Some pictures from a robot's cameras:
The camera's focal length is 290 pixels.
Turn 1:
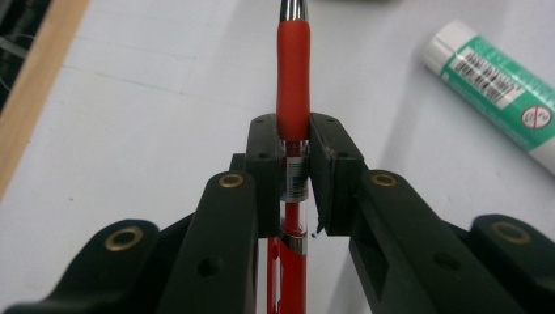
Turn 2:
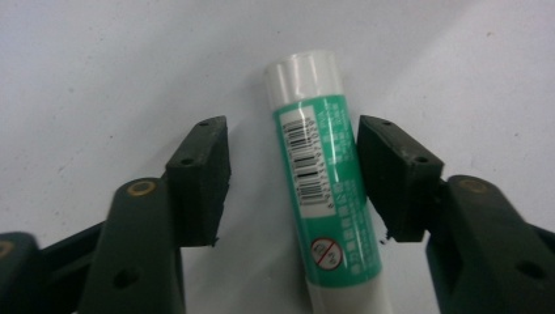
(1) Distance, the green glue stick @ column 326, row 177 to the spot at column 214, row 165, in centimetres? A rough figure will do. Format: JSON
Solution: {"estimate_cm": 3}
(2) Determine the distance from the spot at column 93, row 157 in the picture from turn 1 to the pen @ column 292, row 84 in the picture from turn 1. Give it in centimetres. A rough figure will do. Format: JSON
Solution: {"estimate_cm": 22}
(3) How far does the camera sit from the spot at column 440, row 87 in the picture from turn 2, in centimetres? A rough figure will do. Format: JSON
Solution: {"estimate_cm": 11}
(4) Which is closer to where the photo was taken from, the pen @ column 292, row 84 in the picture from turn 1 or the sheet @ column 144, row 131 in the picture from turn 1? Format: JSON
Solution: {"estimate": "pen"}
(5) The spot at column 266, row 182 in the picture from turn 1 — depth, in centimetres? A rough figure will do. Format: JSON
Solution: {"estimate_cm": 8}
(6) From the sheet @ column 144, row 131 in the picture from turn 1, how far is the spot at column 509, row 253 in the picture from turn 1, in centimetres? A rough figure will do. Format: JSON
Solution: {"estimate_cm": 23}
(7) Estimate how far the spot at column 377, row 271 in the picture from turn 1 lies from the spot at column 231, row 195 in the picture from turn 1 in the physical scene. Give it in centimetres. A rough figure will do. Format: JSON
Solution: {"estimate_cm": 4}
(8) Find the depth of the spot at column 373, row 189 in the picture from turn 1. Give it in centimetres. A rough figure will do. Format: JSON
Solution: {"estimate_cm": 7}
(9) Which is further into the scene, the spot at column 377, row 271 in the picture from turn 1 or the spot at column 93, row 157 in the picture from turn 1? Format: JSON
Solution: {"estimate": "spot at column 93, row 157 in the picture from turn 1"}
